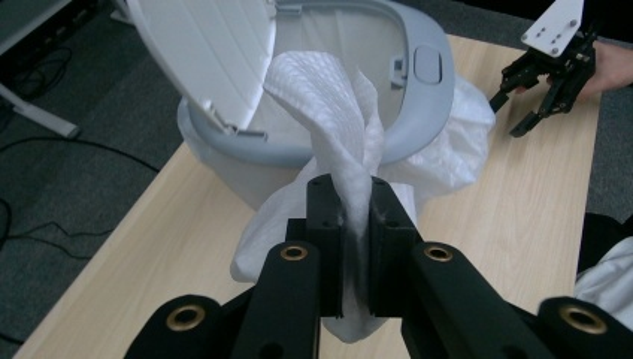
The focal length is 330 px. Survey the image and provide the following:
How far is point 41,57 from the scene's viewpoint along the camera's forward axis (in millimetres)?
1804

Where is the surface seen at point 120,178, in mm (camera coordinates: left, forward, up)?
(822, 1348, 5)

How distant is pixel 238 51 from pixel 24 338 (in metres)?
1.388

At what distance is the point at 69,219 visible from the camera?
128.3 centimetres

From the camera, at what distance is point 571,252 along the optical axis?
0.409m

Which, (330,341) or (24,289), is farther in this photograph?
(24,289)

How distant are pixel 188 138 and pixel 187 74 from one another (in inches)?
3.28

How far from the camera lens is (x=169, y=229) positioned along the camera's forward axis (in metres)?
0.483

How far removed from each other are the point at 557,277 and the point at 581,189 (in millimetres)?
137

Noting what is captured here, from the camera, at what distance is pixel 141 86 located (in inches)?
63.19

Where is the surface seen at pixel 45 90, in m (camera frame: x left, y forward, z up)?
(1.408, 1.669, 0.463)

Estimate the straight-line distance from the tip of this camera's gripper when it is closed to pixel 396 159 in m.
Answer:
0.118

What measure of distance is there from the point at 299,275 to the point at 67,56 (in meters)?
2.312

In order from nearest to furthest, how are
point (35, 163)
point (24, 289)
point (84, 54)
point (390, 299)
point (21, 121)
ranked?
1. point (390, 299)
2. point (24, 289)
3. point (35, 163)
4. point (21, 121)
5. point (84, 54)

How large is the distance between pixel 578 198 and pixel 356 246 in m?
0.493

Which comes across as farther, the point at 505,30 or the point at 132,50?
the point at 132,50

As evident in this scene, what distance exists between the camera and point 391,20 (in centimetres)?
29.3

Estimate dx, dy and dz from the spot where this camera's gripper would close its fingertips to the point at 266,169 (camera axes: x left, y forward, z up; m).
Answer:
(0.047, 0.128, 0.015)

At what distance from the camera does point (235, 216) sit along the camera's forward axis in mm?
481

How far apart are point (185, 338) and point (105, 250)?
0.522m

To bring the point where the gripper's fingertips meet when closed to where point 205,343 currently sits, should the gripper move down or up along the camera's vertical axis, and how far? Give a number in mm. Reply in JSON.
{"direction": "down", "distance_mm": 19}

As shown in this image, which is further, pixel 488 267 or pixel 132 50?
pixel 132 50

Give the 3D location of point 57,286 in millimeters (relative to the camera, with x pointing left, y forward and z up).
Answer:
(933, 1157, -383)

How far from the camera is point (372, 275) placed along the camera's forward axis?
0.276 feet

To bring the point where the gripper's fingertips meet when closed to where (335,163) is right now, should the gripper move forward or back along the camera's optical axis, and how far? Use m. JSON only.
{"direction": "back", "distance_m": 0.019}

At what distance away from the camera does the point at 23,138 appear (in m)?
1.522

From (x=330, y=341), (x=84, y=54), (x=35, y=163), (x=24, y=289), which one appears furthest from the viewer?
(x=84, y=54)
